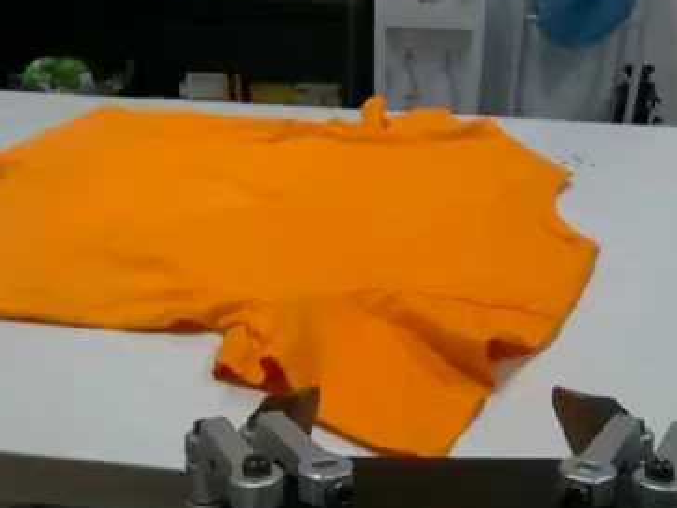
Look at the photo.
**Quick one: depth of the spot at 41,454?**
276 millimetres

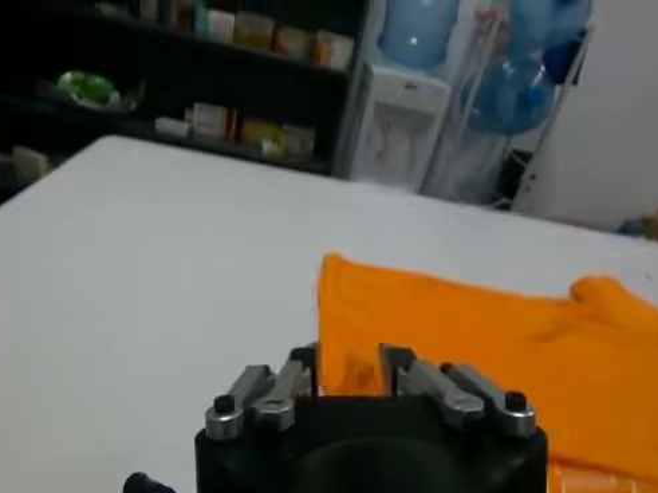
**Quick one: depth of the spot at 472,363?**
390 millimetres

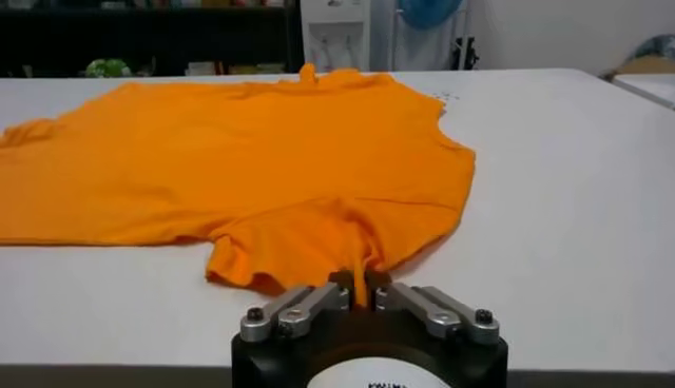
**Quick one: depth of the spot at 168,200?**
300 millimetres

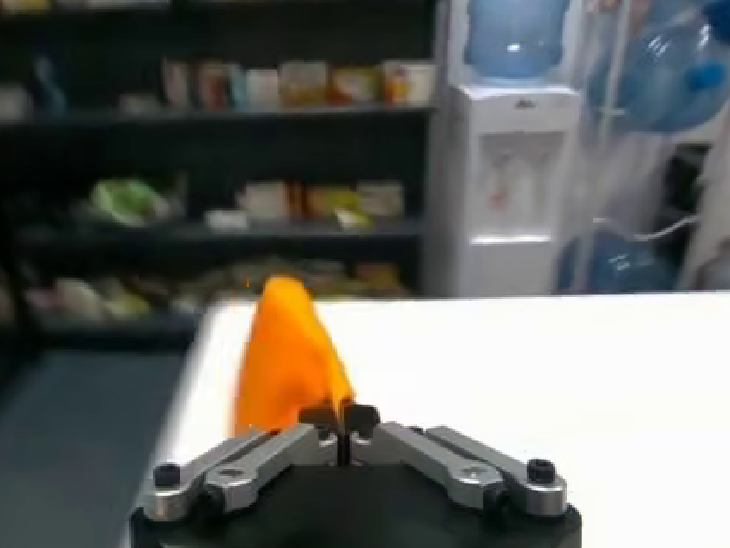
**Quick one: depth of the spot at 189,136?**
1870 millimetres

